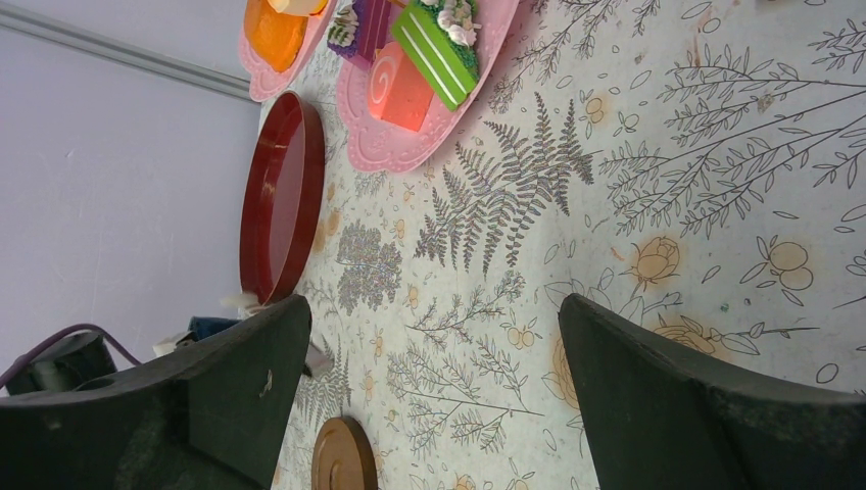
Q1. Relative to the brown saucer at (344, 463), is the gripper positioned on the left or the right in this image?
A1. right

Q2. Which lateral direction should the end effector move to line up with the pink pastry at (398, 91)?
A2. left

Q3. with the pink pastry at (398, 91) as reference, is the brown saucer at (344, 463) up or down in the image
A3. down

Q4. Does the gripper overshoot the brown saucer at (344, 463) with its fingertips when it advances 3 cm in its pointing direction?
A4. yes

